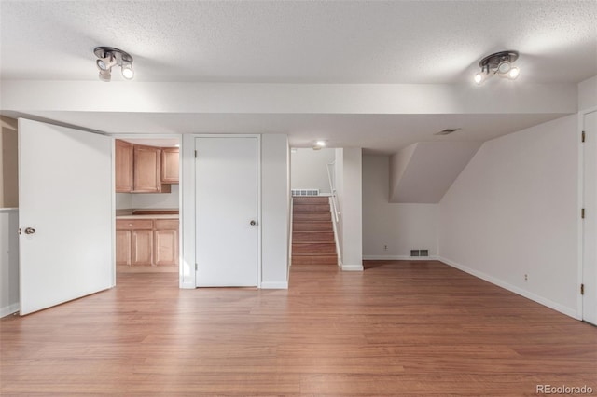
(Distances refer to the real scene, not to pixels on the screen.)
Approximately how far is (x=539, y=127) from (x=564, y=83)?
570 millimetres

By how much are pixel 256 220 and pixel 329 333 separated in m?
1.73

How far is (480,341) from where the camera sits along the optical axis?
221cm

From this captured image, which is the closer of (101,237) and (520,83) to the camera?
(520,83)

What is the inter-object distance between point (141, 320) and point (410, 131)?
12.1 feet

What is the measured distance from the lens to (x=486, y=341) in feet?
7.25

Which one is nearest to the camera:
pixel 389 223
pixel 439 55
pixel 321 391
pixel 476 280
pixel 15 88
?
pixel 321 391

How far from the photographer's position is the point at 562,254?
9.15 ft

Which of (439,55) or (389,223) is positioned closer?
(439,55)

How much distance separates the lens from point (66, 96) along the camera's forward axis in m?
2.48

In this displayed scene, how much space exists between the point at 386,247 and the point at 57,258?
5166 mm

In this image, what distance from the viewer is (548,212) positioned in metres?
2.94

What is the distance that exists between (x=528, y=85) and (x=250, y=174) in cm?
316

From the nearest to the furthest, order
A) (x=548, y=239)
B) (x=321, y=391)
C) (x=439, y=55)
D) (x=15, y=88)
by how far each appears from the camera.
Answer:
1. (x=321, y=391)
2. (x=439, y=55)
3. (x=15, y=88)
4. (x=548, y=239)

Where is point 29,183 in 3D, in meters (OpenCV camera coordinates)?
(-2.79, -0.16, 2.70)

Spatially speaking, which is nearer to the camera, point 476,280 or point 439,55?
point 439,55

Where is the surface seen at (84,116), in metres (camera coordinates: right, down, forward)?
(-2.18, -0.84, 2.66)

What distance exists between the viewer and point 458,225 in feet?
15.3

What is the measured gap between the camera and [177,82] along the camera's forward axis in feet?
8.25

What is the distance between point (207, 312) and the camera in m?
2.79

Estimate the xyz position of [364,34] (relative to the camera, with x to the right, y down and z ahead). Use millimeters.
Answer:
(450, -1120, 1784)

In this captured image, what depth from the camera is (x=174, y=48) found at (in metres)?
1.95

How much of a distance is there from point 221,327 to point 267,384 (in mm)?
905
